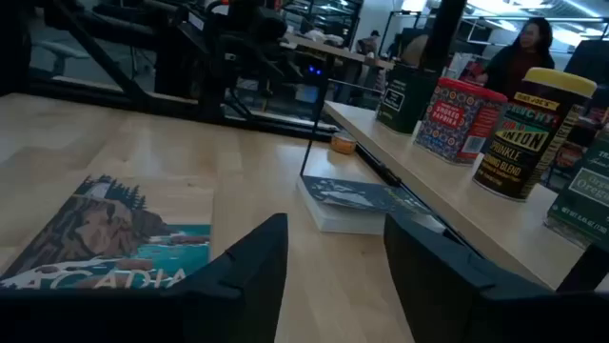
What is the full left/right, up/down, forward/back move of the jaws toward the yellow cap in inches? Right 7 in, up 2 in and forward 6 in
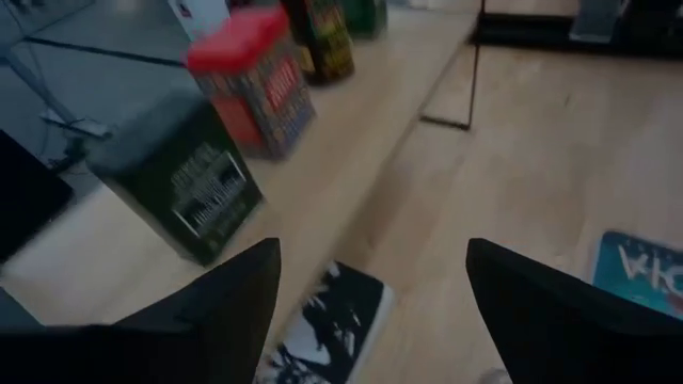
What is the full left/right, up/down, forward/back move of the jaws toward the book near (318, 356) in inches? Left 1 in, down 6 in and forward 5 in
